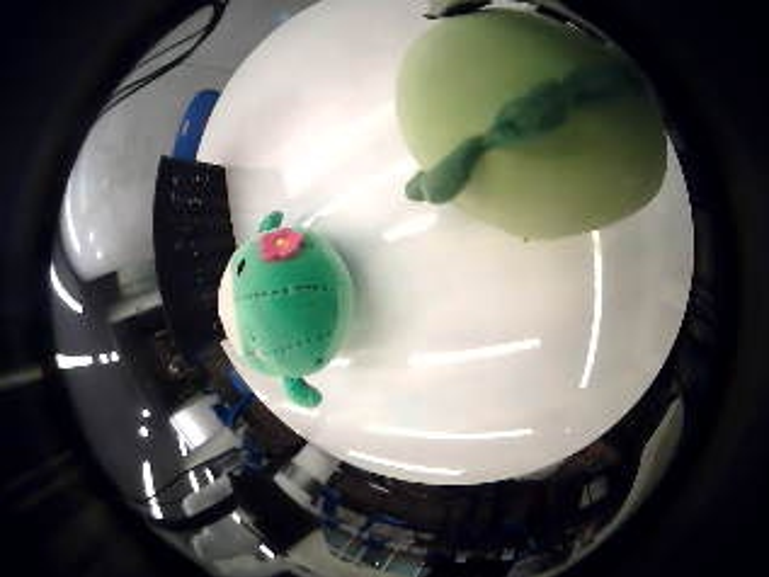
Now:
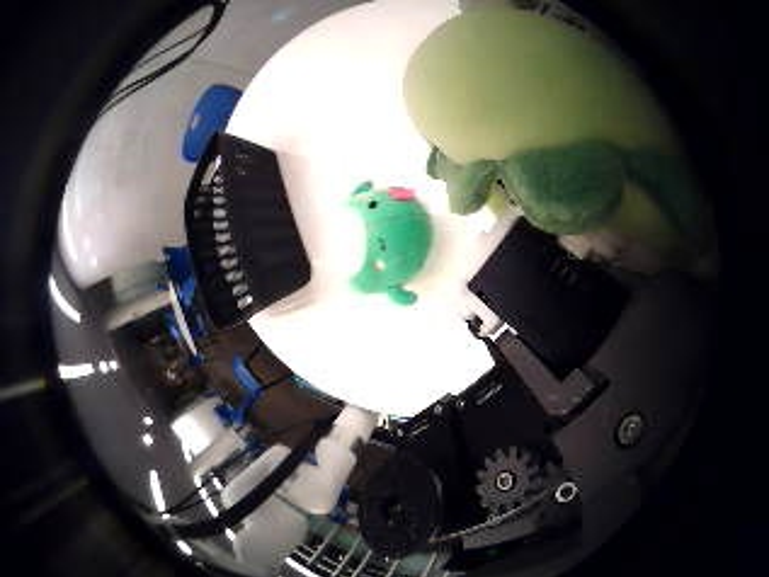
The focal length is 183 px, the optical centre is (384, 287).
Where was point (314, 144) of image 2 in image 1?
[252, 158]
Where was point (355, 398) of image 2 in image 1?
[313, 440]
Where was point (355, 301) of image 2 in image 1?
hidden
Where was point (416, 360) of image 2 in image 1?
[363, 428]
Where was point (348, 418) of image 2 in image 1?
[305, 457]
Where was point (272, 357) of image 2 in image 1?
hidden
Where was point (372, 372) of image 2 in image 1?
[323, 424]
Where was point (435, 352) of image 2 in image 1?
[384, 428]
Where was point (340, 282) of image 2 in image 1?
hidden
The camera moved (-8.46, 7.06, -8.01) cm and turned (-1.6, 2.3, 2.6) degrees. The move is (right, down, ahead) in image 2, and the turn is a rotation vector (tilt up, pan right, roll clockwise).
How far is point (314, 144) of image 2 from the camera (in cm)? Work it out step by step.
Same point in image 1: (252, 158)
Lens distortion: too large to triangulate
Depth by eye ≈ 26.1 cm
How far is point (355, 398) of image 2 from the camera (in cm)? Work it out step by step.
Same point in image 1: (313, 440)
Lens distortion: too large to triangulate
Depth by eye ≈ 39.8 cm
